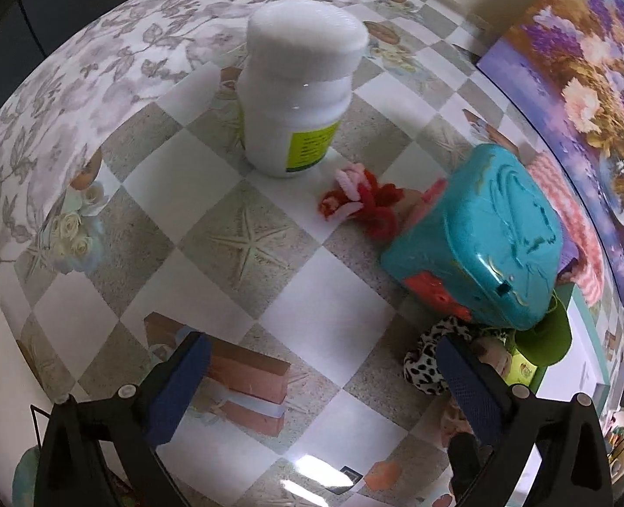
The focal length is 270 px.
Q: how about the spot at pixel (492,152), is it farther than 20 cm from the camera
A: no
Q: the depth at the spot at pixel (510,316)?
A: 9.2 cm
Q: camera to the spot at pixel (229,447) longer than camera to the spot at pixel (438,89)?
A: no
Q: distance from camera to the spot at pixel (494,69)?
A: 24.5 cm
